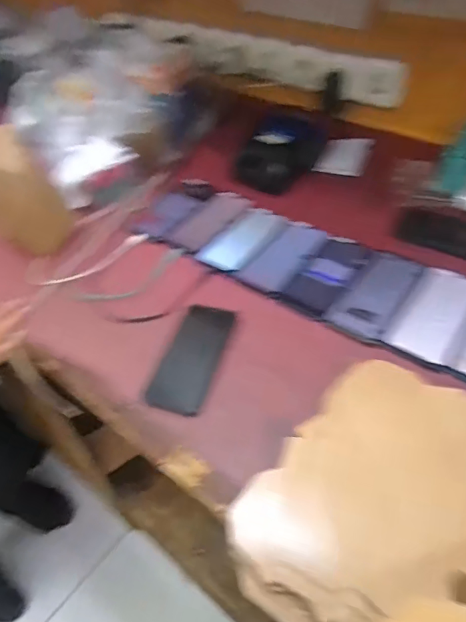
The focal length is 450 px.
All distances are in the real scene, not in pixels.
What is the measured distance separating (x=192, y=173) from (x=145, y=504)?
72.4 cm

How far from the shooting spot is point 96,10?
1.290 meters

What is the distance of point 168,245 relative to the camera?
72.8cm

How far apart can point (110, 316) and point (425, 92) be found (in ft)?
2.253

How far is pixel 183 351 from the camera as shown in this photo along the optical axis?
1.905ft

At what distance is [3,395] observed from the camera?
113.5cm

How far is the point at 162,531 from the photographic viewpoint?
1001 millimetres

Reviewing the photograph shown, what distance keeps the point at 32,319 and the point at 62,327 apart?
4.8cm

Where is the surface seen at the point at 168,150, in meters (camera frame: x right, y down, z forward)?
(-0.127, -0.314, 0.881)

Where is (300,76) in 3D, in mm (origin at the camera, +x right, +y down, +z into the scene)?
(135, -468, 901)

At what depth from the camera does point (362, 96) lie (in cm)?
87.4

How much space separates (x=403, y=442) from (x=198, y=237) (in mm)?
442

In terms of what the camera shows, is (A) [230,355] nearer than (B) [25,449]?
Yes

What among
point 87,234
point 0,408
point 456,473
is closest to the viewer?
point 456,473

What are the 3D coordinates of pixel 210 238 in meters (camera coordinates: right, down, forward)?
(-0.038, -0.119, 0.736)

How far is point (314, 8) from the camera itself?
2.955ft

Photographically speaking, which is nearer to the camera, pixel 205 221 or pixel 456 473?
pixel 456 473

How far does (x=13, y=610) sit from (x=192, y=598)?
1.422 feet

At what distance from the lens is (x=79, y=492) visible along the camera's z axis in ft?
4.049

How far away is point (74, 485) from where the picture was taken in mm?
1237

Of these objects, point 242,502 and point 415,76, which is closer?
point 242,502

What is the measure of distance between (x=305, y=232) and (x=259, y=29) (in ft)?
1.827

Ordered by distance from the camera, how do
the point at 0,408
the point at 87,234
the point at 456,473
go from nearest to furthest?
the point at 456,473
the point at 87,234
the point at 0,408
